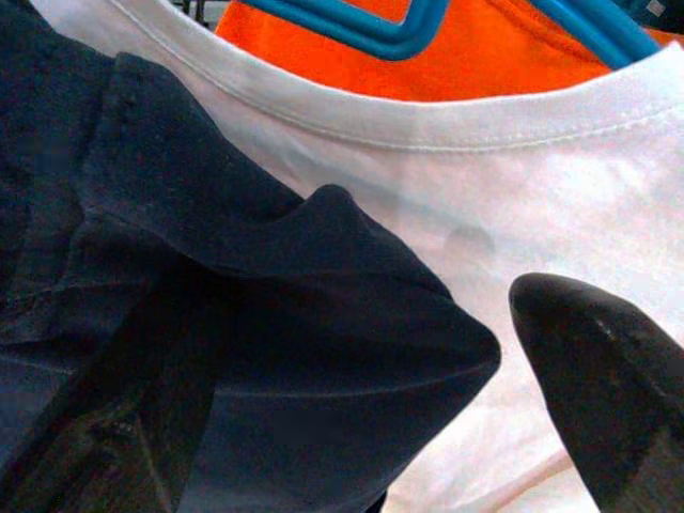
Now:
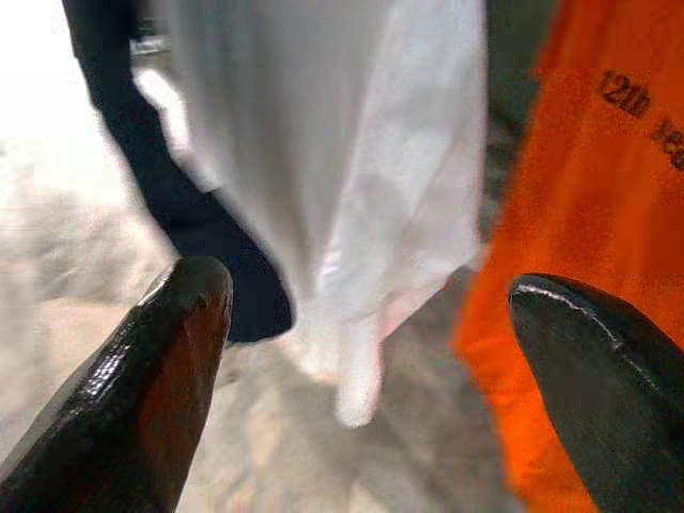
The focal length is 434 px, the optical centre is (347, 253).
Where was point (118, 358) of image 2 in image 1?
on the gripper
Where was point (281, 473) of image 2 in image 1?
out of view
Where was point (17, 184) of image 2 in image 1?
out of view
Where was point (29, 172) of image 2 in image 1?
out of view
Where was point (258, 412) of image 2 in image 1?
out of view
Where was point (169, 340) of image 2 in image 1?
on the gripper
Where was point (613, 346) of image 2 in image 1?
on the gripper
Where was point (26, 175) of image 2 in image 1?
out of view
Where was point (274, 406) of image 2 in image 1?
out of view
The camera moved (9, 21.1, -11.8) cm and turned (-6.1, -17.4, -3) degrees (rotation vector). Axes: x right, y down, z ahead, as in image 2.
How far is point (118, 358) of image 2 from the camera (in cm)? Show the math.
Same point in image 1: it moves with the camera, so can't triangulate
Depth by eye ≈ 6.0 cm
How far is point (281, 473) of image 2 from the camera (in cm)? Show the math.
Same point in image 1: out of view, so can't triangulate
Depth by eye ≈ 67.8 cm
